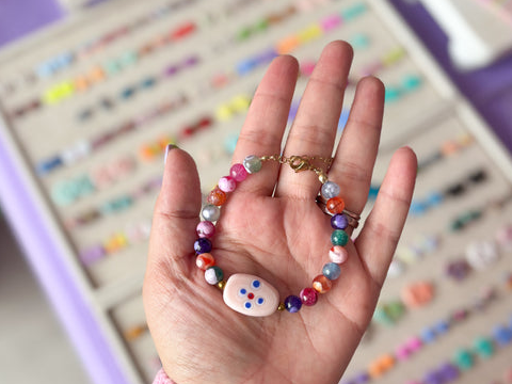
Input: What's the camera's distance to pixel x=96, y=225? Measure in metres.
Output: Around 0.534 metres
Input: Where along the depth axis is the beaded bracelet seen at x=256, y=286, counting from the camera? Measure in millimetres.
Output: Around 423 millimetres
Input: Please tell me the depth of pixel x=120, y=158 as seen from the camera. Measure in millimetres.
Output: Around 549 millimetres
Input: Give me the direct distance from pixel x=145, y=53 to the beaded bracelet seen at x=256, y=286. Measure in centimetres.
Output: Around 20.4 centimetres
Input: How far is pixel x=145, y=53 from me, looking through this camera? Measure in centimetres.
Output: Around 57.4 centimetres
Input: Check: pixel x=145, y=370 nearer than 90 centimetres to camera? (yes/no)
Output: Yes
